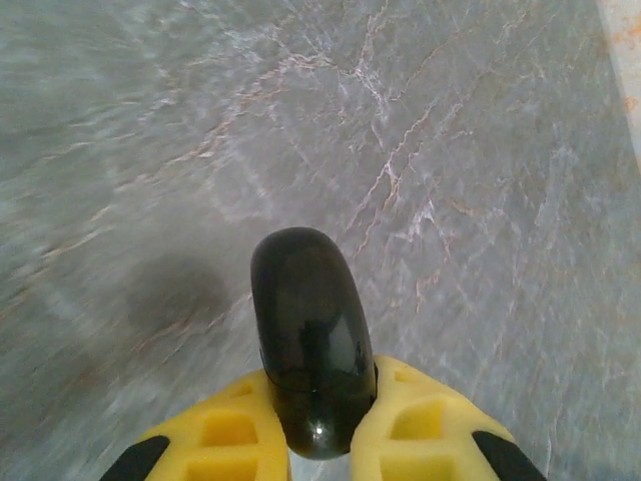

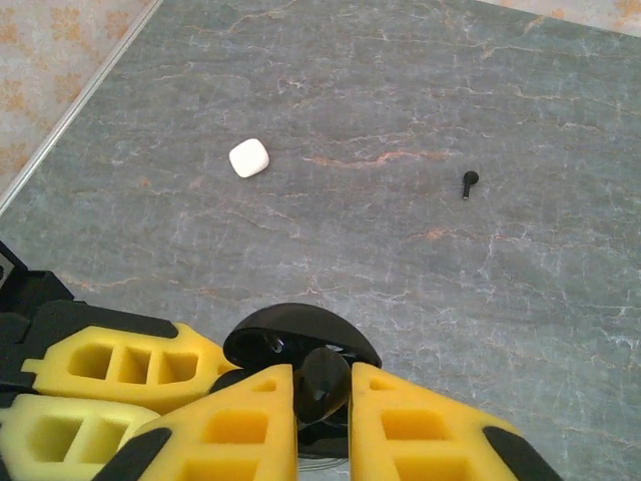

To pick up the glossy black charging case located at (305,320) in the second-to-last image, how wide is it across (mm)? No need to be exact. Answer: 21 millimeters
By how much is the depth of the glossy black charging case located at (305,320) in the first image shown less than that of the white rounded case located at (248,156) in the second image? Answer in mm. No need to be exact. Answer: 416 millimeters
